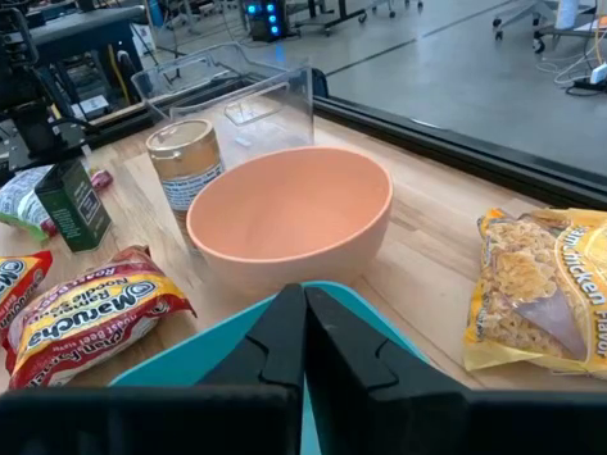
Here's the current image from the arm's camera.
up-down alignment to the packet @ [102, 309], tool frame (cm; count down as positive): 8.9
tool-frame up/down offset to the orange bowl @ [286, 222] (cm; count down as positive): 6.6
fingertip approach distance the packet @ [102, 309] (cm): 14.4
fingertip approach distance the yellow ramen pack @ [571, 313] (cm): 9.4
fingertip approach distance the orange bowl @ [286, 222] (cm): 25.3
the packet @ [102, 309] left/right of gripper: left
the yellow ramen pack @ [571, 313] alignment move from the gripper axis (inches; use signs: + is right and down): 5.9, 2.4
